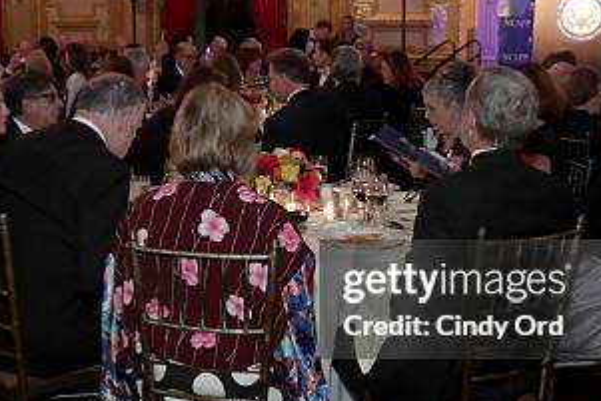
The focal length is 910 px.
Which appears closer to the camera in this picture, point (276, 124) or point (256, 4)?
point (276, 124)

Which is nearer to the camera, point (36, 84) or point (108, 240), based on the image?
point (108, 240)

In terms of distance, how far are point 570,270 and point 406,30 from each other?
26.8 ft

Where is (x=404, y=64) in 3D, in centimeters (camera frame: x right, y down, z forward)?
(78, -103, 699)

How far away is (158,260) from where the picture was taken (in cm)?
252

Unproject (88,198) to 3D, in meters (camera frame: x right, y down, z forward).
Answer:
(-0.68, -0.01, 2.88)

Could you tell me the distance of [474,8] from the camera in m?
10.3

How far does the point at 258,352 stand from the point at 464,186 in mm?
784

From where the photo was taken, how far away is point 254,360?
262 centimetres

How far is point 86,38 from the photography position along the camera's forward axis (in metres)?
12.7

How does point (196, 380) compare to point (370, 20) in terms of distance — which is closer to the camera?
point (196, 380)

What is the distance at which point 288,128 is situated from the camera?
5.11 meters

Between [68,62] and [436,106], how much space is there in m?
4.04

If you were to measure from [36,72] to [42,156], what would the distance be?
1.75 meters

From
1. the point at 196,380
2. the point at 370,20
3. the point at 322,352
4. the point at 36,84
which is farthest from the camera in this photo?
the point at 370,20

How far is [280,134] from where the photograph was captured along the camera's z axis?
16.8 feet

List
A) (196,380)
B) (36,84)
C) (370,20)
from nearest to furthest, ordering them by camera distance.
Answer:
(196,380) → (36,84) → (370,20)

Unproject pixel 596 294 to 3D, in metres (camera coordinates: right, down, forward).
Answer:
(1.04, 0.33, 3.36)

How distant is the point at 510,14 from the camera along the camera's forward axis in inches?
379

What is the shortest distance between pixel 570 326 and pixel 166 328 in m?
1.58

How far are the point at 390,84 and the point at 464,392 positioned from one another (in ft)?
14.3

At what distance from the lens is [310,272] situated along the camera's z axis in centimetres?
266

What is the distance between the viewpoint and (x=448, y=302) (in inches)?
107
